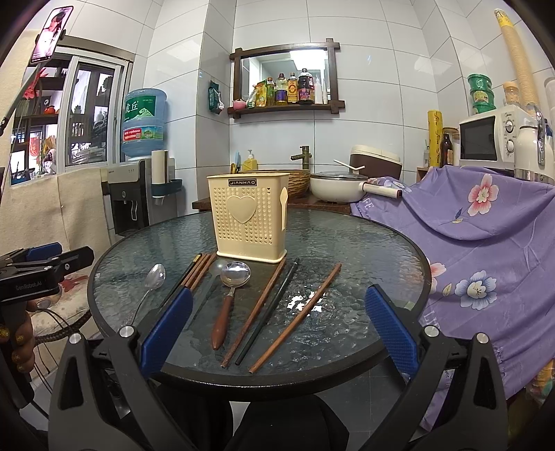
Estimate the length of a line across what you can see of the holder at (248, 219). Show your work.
Real size ≈ 15.8 cm
Edge pixels: (246, 259), (247, 173)
Apparent size = √((247 - 246)² + (259 - 173)²) = 86 px
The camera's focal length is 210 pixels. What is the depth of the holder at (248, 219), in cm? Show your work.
Distance from the camera = focal length · real size / apparent size = 210 · 15.8 / 86 = 38.6 cm
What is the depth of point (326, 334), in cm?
20.4
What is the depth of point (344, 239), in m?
0.495
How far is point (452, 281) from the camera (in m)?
0.450
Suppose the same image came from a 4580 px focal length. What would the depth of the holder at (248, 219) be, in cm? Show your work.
Distance from the camera = focal length · real size / apparent size = 4580 · 15.8 / 86 = 841.4 cm
